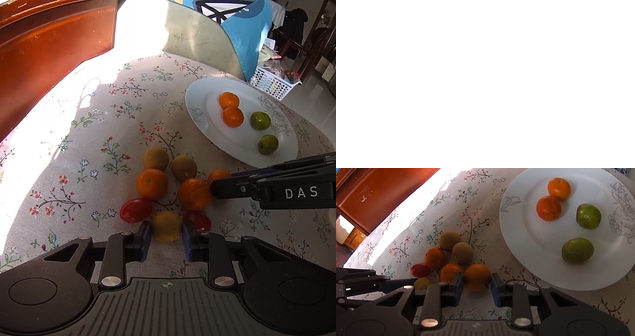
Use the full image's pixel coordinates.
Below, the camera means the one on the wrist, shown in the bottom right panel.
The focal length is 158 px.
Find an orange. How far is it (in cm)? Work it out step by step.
Location: (476, 277)
Edge pixels: (465, 286), (487, 267)
Size in the image = √((487 − 465)² + (286 − 267)²) = 29 px
True size ≈ 2.7 cm
Depth = focal length × true size ÷ size in the image = 158 × 2.7 ÷ 29 = 14.7 cm
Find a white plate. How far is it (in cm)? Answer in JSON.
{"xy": [522, 245], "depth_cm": 17.2}
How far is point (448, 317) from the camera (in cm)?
16.8
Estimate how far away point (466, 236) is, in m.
0.221
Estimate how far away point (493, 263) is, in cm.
18.8
